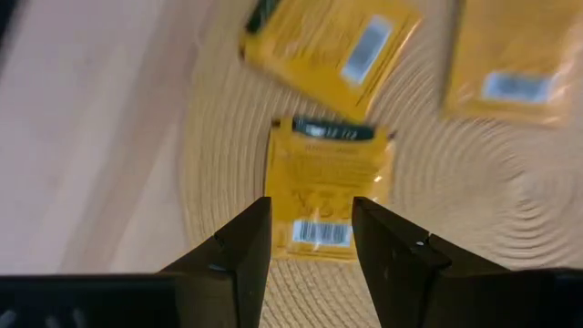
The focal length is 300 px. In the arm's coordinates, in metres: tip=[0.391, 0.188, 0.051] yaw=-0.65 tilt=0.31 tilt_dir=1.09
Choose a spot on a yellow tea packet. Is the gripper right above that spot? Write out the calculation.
Yellow tea packet: pixel (329, 158)
Spot straight below the gripper: (314, 193)
Error right in the image ≈ 0.007 m
Error up in the image ≈ 0.018 m
Image right, in the arm's axes = (cos(yaw), sin(yaw)) = (cos(-0.65), sin(-0.65)) = (0.796, -0.605)
Image up, in the arm's axes = (-sin(yaw), cos(yaw)) = (0.605, 0.796)
Move = error right × image right + error up × image up = 0.007 × (0.796, -0.605) + 0.018 × (0.605, 0.796) = (0.016, 0.010) m
New position = tip + move = (0.391, 0.188) + (0.016, 0.010) = (0.407, 0.198) m
Distance to move = √(0.016² + 0.010²) = 0.019 m
Lined up (within 0.02 m)? 0.019 < 0.02, so yes
